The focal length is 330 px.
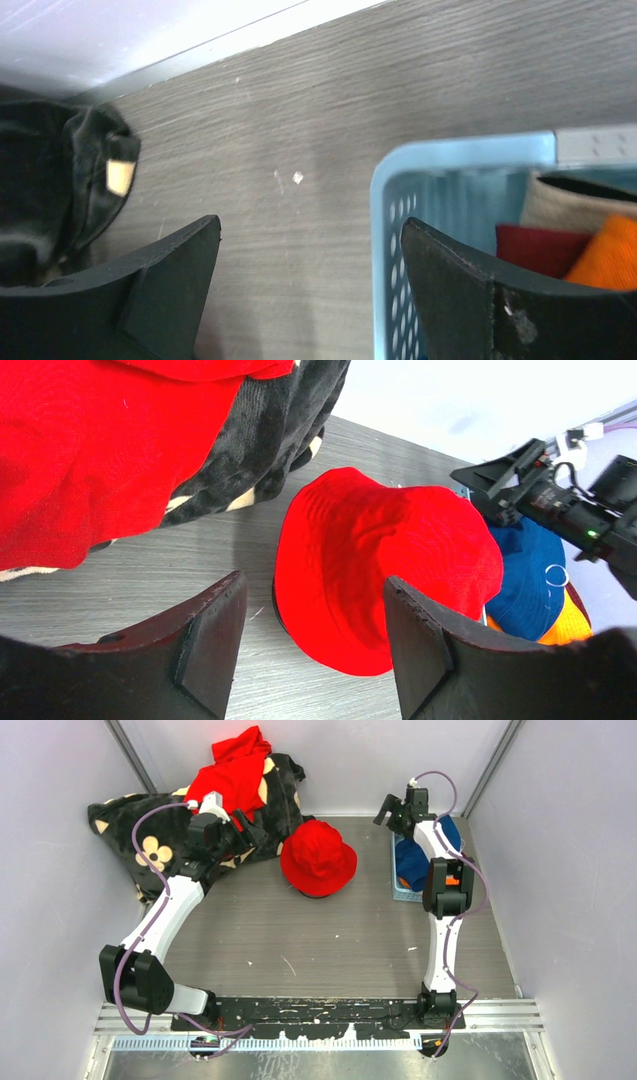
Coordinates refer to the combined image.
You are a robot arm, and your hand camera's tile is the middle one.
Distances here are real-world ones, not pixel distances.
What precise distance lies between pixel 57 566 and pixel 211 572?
190mm

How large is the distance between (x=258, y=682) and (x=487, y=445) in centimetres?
71.0

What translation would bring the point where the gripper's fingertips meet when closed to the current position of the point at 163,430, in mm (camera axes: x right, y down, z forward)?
(-84, -81, 31)

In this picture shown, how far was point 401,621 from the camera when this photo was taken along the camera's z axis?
0.374 ft

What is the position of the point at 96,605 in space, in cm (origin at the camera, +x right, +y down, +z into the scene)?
(-21.9, 6.2, 31.7)

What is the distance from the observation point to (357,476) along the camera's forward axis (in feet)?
1.150

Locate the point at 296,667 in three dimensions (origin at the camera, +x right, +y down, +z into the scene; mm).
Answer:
(-27, 159, 411)

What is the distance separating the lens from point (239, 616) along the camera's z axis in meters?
0.134

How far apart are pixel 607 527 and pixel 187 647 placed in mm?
494

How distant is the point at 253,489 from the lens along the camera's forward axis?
373 mm

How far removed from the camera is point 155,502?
0.217m

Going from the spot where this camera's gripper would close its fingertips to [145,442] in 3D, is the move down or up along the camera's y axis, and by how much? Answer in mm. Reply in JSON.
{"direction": "up", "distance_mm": 73}

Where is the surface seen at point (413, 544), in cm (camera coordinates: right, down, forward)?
(7.2, 0.1, 24.8)

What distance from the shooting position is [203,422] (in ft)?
0.638

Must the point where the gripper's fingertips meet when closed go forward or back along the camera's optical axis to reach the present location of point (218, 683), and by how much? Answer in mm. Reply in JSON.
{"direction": "back", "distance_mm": 41}

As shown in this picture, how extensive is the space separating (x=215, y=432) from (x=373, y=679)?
40.2cm

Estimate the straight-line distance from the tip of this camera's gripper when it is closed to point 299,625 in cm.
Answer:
18.0

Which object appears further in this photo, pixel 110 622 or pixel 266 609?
pixel 266 609

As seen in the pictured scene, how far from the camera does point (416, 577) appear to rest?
0.246m

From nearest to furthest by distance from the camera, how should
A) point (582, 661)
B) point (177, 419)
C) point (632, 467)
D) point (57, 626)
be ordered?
point (582, 661) → point (177, 419) → point (57, 626) → point (632, 467)

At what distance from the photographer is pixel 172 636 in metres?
0.076

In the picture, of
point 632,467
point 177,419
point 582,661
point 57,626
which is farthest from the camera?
point 632,467

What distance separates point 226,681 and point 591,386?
771 millimetres

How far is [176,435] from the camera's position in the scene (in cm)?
18.8

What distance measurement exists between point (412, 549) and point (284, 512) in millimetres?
244

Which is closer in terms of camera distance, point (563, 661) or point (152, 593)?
point (563, 661)

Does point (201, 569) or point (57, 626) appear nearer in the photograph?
point (57, 626)
